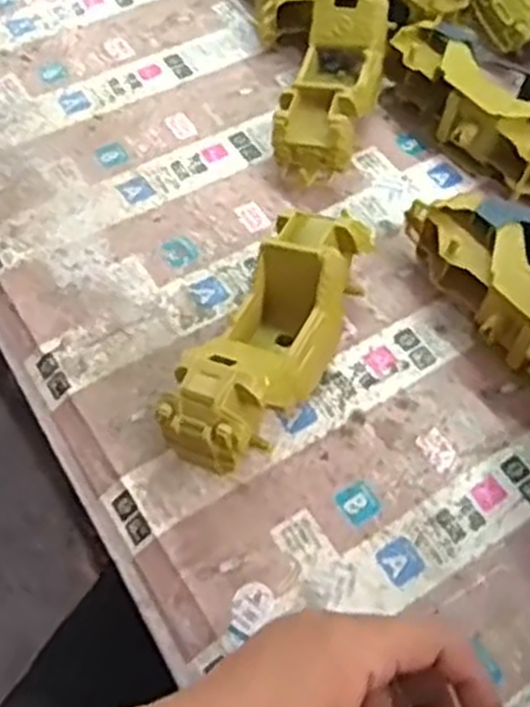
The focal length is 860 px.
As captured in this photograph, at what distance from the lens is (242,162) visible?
22.96 inches

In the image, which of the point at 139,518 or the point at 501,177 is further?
the point at 501,177

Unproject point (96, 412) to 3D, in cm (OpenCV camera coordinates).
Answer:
(-9.4, 3.2, 48.6)

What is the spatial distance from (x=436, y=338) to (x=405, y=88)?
198 mm

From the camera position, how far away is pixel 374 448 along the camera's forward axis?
1.580 ft

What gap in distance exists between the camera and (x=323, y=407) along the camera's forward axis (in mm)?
493

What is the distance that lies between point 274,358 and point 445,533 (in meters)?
0.13

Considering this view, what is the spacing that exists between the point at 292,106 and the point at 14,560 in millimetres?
872

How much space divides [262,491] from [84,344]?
0.14m

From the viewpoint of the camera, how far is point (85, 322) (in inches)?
20.13

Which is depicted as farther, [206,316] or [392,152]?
[392,152]

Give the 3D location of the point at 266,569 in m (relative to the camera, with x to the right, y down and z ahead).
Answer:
(0.001, 0.107, 0.448)

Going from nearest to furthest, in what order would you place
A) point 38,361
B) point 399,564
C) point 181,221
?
point 399,564 → point 38,361 → point 181,221

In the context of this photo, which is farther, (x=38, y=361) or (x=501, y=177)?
(x=501, y=177)

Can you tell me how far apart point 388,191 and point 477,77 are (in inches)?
3.77

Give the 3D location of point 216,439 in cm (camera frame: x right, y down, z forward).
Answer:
(-2.4, 4.1, 42.8)

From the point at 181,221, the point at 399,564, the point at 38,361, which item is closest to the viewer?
the point at 399,564

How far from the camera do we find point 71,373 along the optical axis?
49.5 cm

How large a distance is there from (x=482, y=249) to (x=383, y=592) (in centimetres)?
19.4

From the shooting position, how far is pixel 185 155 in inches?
22.94

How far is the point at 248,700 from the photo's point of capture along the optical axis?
364 millimetres

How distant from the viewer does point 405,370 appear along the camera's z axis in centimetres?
50.6

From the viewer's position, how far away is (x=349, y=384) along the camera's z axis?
0.50 m
